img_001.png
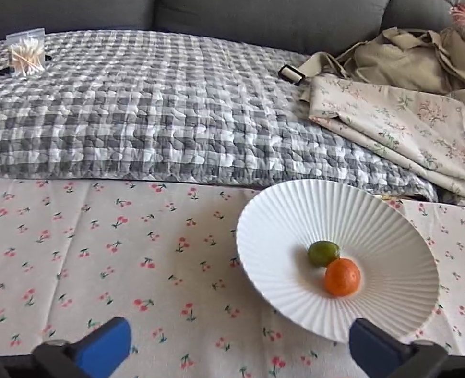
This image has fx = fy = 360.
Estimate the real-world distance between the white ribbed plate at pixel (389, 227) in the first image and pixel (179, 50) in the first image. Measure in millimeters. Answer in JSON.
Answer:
{"estimate_mm": 547}
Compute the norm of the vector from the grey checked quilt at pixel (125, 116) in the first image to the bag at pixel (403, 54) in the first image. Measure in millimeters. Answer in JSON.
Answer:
{"estimate_mm": 626}
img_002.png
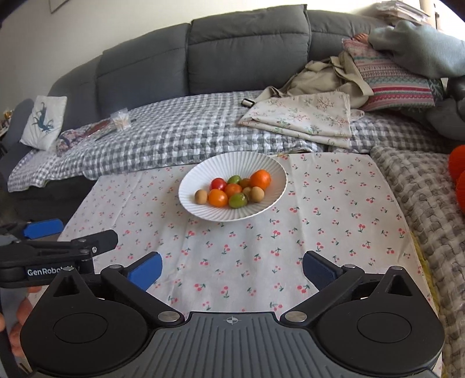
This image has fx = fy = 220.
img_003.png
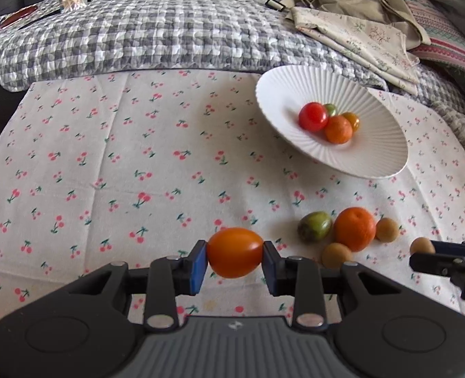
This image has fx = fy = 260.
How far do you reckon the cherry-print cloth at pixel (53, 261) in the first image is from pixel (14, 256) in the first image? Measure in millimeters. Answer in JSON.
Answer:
{"estimate_mm": 48}
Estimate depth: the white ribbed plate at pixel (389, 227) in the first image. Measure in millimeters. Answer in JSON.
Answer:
{"estimate_mm": 383}
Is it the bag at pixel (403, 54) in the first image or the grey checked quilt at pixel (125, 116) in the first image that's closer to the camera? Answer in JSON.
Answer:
{"estimate": "grey checked quilt"}
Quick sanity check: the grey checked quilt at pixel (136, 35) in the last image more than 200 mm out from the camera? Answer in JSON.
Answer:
{"estimate": true}
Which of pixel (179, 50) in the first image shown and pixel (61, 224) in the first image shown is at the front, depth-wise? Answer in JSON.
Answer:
{"estimate": "pixel (61, 224) in the first image shown"}
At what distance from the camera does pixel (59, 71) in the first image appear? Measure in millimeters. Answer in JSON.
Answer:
{"estimate_mm": 539}
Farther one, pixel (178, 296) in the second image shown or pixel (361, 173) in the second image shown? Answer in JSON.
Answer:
{"estimate": "pixel (361, 173) in the second image shown"}
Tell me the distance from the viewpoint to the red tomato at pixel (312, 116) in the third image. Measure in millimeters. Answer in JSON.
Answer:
{"estimate_mm": 287}
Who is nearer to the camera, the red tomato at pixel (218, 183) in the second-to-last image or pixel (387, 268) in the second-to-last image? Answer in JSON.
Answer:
{"estimate": "pixel (387, 268) in the second-to-last image"}
